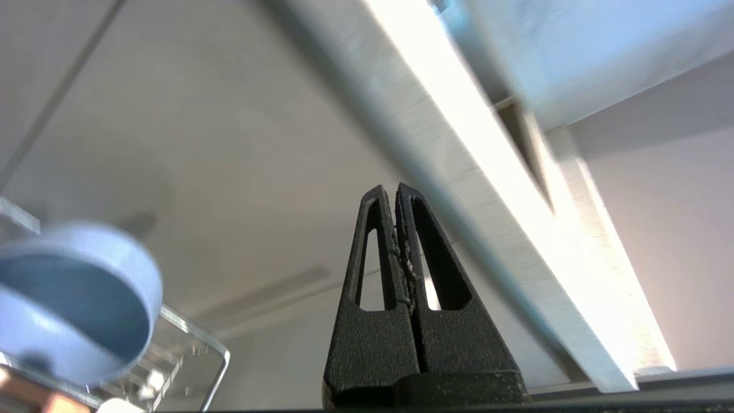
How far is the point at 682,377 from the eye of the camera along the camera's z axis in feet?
1.34

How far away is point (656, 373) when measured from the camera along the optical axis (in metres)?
0.42

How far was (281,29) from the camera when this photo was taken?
223 millimetres

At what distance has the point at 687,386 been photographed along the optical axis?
1.327 feet

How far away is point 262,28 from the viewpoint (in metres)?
0.22

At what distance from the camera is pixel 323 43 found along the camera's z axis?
0.23m

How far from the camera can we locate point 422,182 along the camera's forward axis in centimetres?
29.4

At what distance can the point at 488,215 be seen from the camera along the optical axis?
306 mm

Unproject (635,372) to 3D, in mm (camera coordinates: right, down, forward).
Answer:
(310, 187, 430)

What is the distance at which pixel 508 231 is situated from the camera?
31.5 cm
